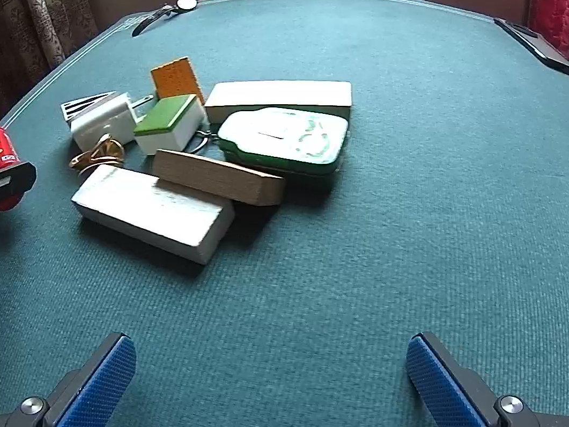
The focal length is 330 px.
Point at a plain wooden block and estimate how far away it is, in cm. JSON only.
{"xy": [221, 179], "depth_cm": 14.2}
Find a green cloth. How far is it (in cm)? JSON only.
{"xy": [269, 426], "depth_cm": 10.4}
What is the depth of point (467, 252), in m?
0.134
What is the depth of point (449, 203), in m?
0.150
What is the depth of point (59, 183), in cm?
19.4
